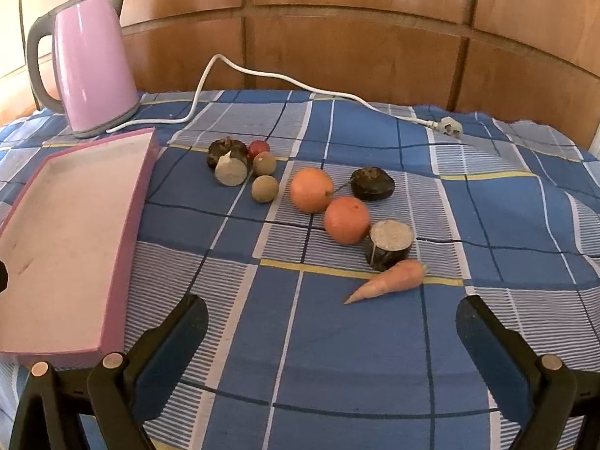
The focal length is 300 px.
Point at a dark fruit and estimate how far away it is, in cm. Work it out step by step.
Pixel: (373, 183)
Edges: (349, 184), (395, 184)
Apparent size = 395 - 349 = 46 px
Physical size ≈ 4.5 cm
Depth = focal length · physical size / apparent size = 300 · 4.5 / 46 = 29.3 cm
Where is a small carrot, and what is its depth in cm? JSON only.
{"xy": [387, 280], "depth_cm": 20.5}
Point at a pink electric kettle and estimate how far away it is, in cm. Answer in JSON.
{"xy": [93, 66], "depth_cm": 32.2}
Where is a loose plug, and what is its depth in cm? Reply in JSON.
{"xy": [451, 127], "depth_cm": 40.3}
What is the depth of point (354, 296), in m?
0.204
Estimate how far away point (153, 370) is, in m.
0.061
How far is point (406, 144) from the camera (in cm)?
36.9
